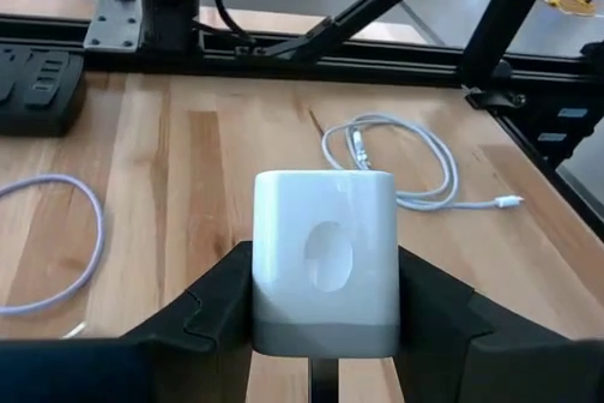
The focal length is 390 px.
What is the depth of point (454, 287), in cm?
7.7
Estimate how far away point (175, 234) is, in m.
0.270
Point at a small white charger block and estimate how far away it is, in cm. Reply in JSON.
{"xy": [325, 254], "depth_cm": 8.1}
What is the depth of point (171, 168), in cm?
31.3
